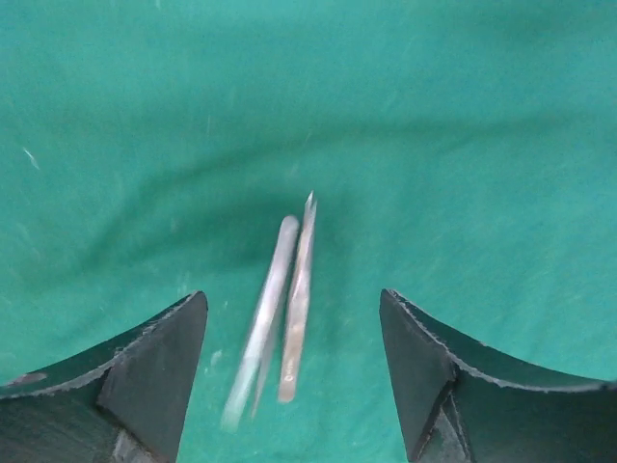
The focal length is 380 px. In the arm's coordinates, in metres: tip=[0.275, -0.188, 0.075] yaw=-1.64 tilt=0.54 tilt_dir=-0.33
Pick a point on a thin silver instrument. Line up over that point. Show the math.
Thin silver instrument: pixel (299, 298)
Going straight down, the gripper lands at: (282, 248)
Gap right in the picture ≈ 0.009 m
Gap up in the picture ≈ -0.029 m
Picture right, in the arm's axes = (cos(yaw), sin(yaw)) = (cos(-1.64), sin(-1.64)) = (-0.069, -0.998)
Picture up, in the arm's axes = (-sin(yaw), cos(yaw)) = (0.998, -0.069)
Move = gap right × picture right + gap up × picture up = 0.009 × (-0.069, -0.998) + (-0.029) × (0.998, -0.069) = (-0.030, -0.007) m
Target = tip + move = (0.275, -0.188) + (-0.030, -0.007) = (0.245, -0.195) m
Distance to move = √((-0.030)² + (-0.007)²) = 0.031 m
Already lined up (within 0.02 m)? 0.031 ≥ 0.02, so no
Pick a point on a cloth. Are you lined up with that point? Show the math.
Cloth: pixel (446, 127)
Going straight down, the gripper lands at: (282, 248)
Gap right in the picture ≈ 0.086 m
Gap up in the picture ≈ 0.062 m
Picture right, in the arm's axes = (cos(yaw), sin(yaw)) = (cos(-1.64), sin(-1.64)) = (-0.069, -0.998)
Picture up, in the arm's axes = (-sin(yaw), cos(yaw)) = (0.998, -0.069)
Move = gap right × picture right + gap up × picture up = 0.086 × (-0.069, -0.998) + 0.062 × (0.998, -0.069) = (0.056, -0.090) m
Target = tip + move = (0.275, -0.188) + (0.056, -0.090) = (0.331, -0.278) m
Distance to move = √(0.056² + (-0.090)²) = 0.106 m
Lined up (within 0.02 m)? 0.106 ≥ 0.02, so no
